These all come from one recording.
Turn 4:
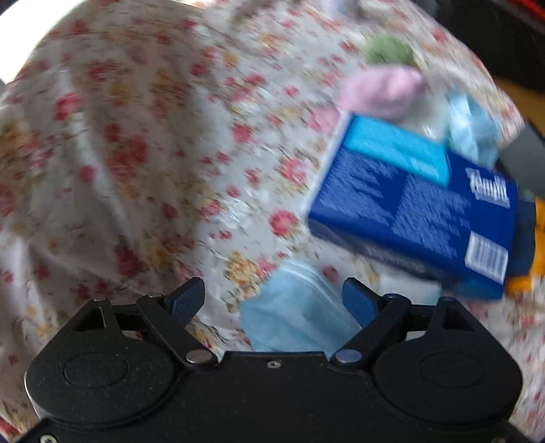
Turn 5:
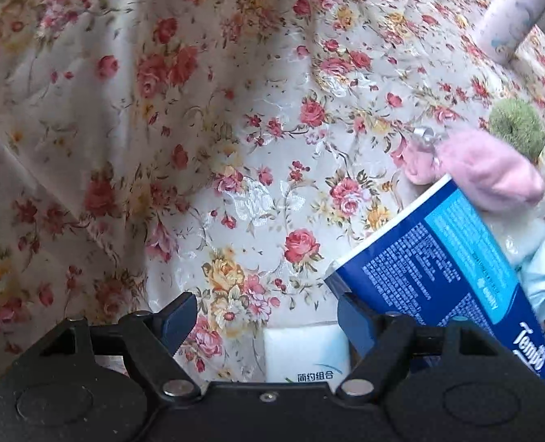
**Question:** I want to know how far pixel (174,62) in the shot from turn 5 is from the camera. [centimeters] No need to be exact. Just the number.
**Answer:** 17

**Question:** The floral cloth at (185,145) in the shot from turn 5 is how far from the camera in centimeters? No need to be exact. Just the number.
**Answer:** 21

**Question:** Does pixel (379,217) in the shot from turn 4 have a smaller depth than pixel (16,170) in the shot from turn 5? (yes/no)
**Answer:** No

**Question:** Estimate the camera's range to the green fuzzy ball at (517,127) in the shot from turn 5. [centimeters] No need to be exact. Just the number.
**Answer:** 19

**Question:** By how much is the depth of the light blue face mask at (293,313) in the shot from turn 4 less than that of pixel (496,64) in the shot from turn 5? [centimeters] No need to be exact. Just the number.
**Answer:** 15

